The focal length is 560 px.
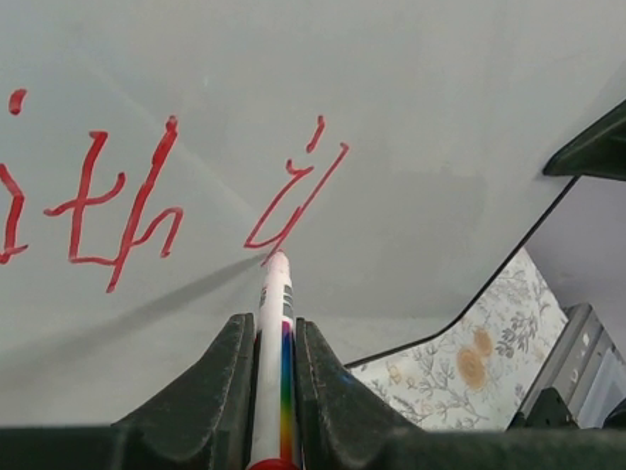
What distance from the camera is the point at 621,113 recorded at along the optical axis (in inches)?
11.84

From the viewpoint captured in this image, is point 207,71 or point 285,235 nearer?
point 207,71

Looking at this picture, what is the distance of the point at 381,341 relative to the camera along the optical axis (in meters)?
0.35

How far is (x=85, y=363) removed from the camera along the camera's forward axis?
7.68 inches

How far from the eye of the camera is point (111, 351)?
199 millimetres

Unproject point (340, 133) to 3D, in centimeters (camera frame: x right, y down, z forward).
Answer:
(0.9, -3.4, 19.1)

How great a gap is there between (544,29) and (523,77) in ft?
0.07

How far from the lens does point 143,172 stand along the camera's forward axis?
153 millimetres

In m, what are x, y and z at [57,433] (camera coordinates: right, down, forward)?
(-0.016, 0.012, 0.033)

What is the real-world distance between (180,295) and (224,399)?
11.8 cm

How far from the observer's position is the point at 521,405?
1.766 feet

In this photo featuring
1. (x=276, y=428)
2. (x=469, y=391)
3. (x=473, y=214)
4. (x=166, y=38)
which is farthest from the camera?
(x=469, y=391)

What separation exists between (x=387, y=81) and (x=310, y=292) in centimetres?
10.7

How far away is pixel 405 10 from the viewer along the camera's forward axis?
0.555 feet

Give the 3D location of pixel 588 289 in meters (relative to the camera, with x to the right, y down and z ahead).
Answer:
(0.353, 0.071, 0.728)

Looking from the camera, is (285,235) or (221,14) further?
(285,235)

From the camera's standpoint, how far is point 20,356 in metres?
0.17

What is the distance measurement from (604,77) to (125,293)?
0.24 meters

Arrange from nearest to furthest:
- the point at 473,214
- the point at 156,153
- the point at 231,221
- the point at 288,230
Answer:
the point at 156,153, the point at 231,221, the point at 288,230, the point at 473,214

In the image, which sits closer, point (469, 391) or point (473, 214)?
point (473, 214)

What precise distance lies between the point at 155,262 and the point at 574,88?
204 millimetres

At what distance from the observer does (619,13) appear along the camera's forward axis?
23.9 cm

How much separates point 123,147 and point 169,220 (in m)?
0.03
